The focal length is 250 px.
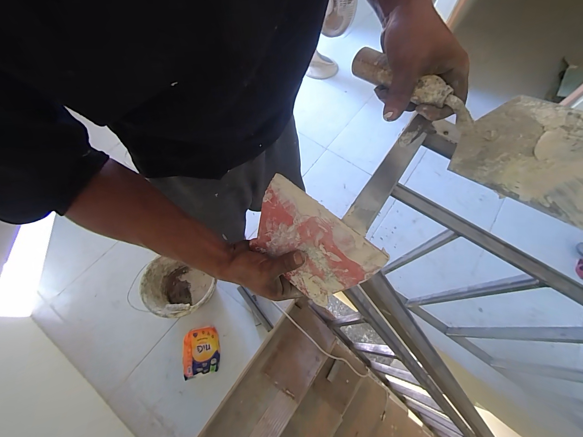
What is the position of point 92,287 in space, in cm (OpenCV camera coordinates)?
(-89.5, 31.0, 112.7)

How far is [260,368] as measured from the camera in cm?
112.0

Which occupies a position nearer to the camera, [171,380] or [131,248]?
[171,380]

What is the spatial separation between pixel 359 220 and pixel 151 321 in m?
1.139

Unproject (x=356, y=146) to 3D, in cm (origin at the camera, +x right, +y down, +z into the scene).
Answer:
(40.7, -45.3, 156.4)

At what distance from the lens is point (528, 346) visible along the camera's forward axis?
3.829 feet

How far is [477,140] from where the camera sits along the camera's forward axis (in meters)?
0.268

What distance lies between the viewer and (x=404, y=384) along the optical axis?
1.176m

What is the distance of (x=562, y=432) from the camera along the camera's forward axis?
3.295ft

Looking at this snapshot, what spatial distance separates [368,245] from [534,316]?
55.48 inches

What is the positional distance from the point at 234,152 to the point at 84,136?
0.646 ft

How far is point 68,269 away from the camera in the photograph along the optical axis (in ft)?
3.751

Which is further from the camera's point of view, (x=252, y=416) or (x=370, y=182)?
(x=252, y=416)

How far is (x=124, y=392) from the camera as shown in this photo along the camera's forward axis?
0.956 meters

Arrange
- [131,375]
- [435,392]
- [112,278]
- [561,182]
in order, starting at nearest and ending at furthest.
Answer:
[561,182]
[435,392]
[131,375]
[112,278]

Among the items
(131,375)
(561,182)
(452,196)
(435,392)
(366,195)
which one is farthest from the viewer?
(452,196)

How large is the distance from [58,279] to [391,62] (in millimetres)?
1502

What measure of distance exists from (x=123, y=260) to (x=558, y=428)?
1.989m

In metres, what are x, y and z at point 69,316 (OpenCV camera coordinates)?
(-0.942, 0.418, 1.065)

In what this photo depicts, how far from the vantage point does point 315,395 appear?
4.026 ft

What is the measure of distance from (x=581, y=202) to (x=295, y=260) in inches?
10.80

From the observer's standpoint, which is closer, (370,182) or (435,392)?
(370,182)

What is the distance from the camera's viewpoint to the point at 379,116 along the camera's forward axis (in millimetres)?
1677
